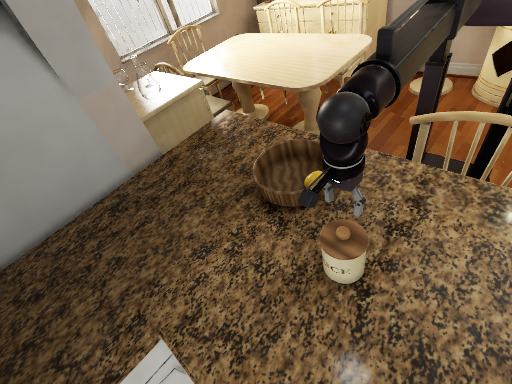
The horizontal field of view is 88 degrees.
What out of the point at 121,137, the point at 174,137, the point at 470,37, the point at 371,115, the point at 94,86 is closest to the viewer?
the point at 371,115

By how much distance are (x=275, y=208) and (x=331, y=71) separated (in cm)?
140.6

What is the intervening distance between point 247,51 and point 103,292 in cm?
247.4

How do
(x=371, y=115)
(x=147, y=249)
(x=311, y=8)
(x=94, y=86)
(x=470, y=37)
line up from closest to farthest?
1. (x=371, y=115)
2. (x=147, y=249)
3. (x=94, y=86)
4. (x=470, y=37)
5. (x=311, y=8)

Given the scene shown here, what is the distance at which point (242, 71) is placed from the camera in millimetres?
2252

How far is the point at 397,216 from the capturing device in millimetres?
757

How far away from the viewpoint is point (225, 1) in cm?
350.2

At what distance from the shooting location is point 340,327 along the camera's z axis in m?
0.596

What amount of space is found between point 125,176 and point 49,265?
45.1cm

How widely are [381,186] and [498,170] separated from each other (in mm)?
1675

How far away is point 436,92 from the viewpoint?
1.389 meters

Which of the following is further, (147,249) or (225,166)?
(225,166)

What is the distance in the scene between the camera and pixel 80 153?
105.0 centimetres

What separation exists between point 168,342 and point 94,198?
0.768m

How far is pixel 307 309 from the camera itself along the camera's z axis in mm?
640

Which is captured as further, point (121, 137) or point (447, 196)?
point (121, 137)

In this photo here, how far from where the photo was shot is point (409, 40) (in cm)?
44.8

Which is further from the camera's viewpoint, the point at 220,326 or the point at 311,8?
the point at 311,8

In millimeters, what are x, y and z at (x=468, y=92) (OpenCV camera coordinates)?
(2058, -964, 2555)

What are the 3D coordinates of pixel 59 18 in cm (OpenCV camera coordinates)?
(-61.9, -54.7, 83.1)

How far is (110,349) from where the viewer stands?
2.250ft

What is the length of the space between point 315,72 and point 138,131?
1.338 m

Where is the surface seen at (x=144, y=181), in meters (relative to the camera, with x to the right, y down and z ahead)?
(-0.497, -0.047, 1.175)
